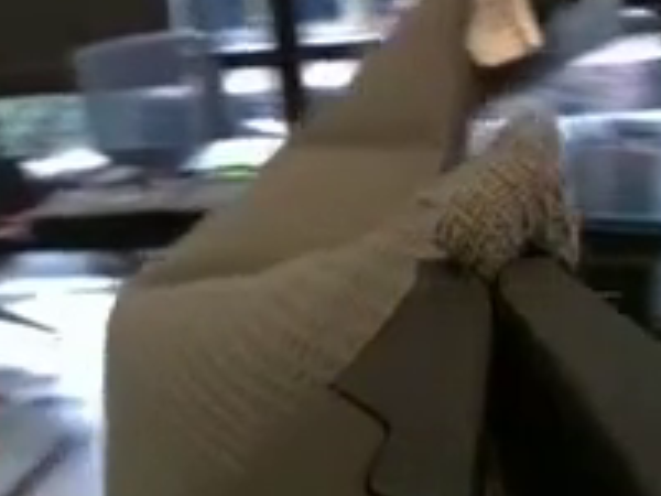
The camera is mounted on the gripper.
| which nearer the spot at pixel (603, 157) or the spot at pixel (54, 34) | the spot at pixel (603, 157) |
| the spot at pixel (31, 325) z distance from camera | 371 centimeters |
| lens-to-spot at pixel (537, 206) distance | 11 centimeters |
